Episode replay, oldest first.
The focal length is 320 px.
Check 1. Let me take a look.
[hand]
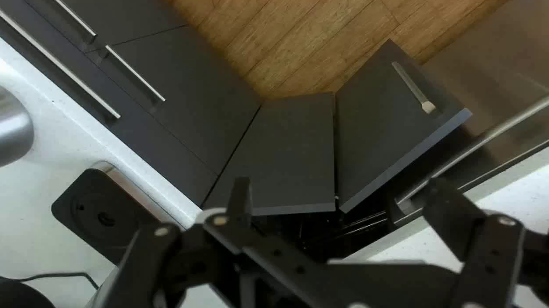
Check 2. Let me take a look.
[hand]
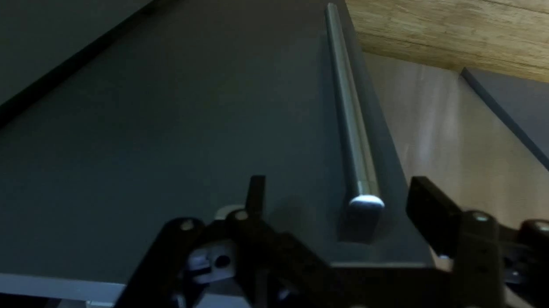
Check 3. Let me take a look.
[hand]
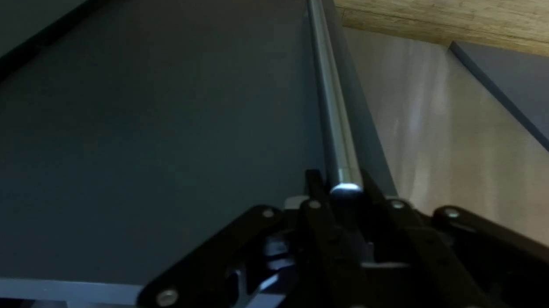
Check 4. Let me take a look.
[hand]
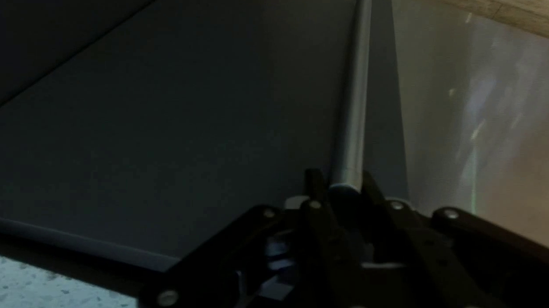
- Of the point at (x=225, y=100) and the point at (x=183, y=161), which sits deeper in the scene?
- The point at (x=225, y=100)
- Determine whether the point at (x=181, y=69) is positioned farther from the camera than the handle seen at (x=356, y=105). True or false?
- True
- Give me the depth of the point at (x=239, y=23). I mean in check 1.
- 133.7 cm
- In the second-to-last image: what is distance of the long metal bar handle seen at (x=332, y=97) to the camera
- 20.5 cm
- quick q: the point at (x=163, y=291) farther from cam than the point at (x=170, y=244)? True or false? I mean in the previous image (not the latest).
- False
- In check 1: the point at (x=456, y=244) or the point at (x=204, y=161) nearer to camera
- The point at (x=456, y=244)
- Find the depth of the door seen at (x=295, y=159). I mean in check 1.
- 82.8 cm
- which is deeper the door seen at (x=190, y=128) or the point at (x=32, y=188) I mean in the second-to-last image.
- The door seen at (x=190, y=128)
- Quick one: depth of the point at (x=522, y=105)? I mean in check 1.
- 62.4 cm
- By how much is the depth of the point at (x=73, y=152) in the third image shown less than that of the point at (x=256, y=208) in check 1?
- 46.8 cm
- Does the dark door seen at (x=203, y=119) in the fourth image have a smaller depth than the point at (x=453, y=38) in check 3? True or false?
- True
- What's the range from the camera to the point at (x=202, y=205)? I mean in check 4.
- 17.3 cm
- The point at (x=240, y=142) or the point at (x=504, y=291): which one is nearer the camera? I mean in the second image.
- The point at (x=504, y=291)
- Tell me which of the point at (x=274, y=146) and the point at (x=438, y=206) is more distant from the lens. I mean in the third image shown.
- The point at (x=438, y=206)
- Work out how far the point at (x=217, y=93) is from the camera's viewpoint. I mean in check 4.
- 24.7 cm
